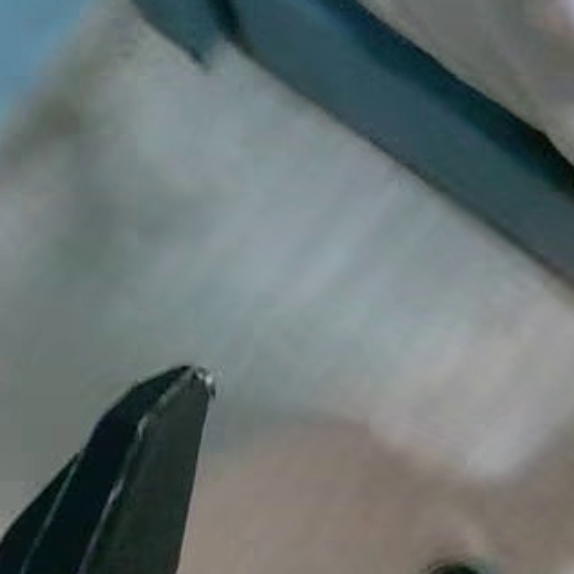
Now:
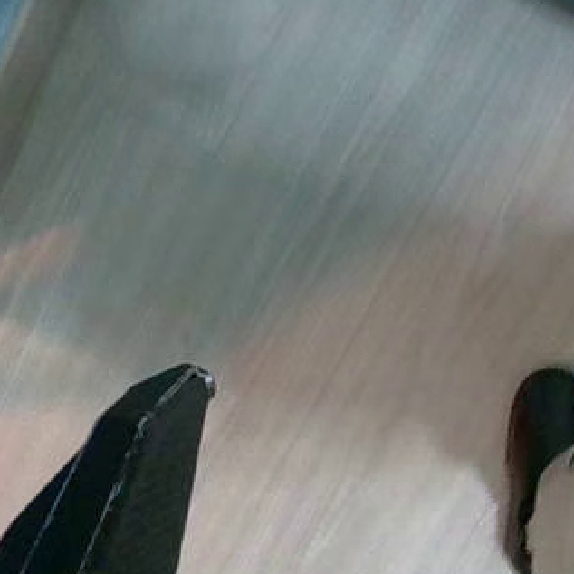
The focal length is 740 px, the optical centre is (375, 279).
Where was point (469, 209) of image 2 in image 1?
[380, 392]
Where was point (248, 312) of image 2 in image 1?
hidden
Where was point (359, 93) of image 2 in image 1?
[290, 270]
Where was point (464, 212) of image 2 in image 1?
[374, 395]
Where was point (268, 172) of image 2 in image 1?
[192, 333]
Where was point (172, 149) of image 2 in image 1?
[103, 298]
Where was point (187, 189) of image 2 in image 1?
[110, 338]
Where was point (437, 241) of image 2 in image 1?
[345, 420]
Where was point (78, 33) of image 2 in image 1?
[35, 179]
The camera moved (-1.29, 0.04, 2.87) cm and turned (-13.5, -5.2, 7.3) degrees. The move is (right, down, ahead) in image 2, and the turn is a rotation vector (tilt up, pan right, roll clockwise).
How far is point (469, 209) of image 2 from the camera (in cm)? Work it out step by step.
In image 1: (380, 392)
Lens distortion: small
Corrected for the turn = (380, 392) rotated by (13.5, 5.2, -7.3) degrees = (450, 211)
Parallax in x = 450 - 469 = -19 px
Pixels from centre = 450 - 375 = 75 px
Depth = (focal length · move right - pixels from centre · move ahead) / parallax = (740 · (-1.29) - 75 · 2.87) / (-19) = (-954.6 - 215.25) / (-19) = -1169.85 / (-19) = 61.6 cm
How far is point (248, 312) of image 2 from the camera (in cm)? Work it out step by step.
In image 1: hidden, so can't triangulate
Estimated depth ≈ 63.6 cm
